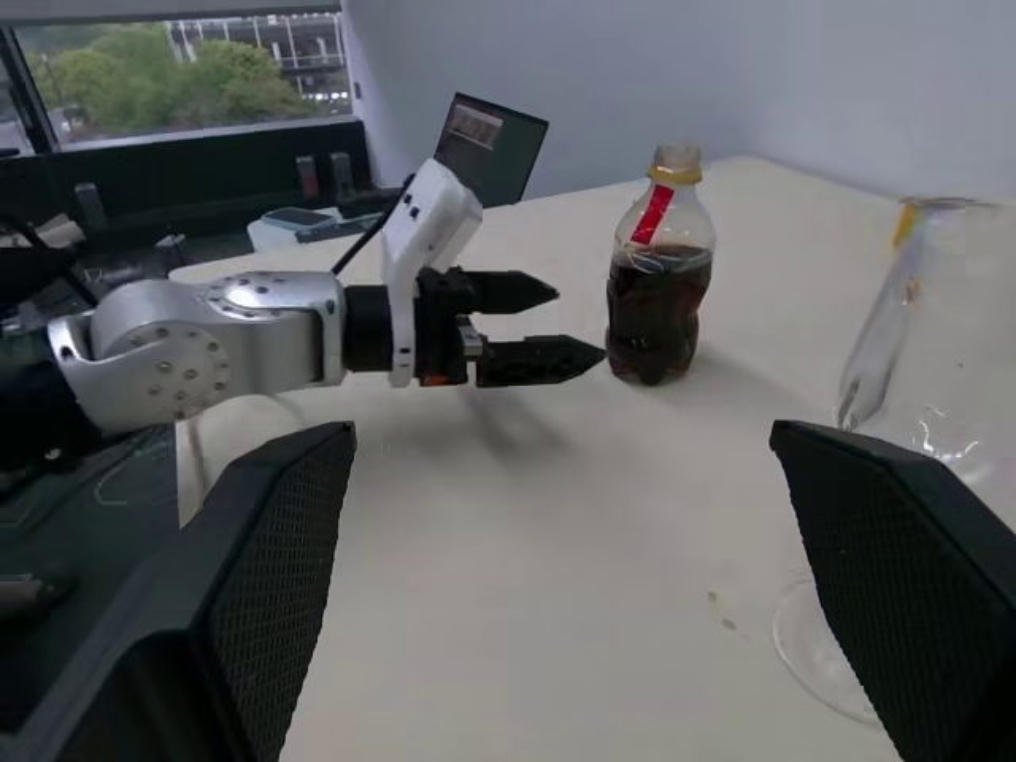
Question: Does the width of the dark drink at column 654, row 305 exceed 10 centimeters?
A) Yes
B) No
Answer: B

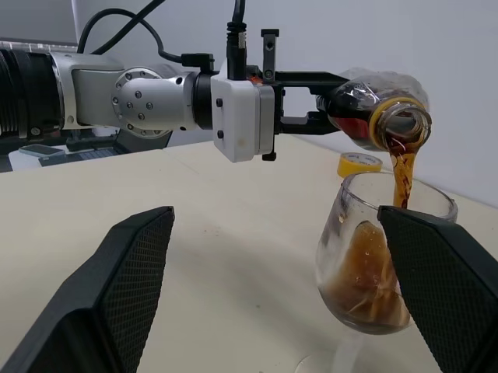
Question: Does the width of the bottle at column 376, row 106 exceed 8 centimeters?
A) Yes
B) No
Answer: B

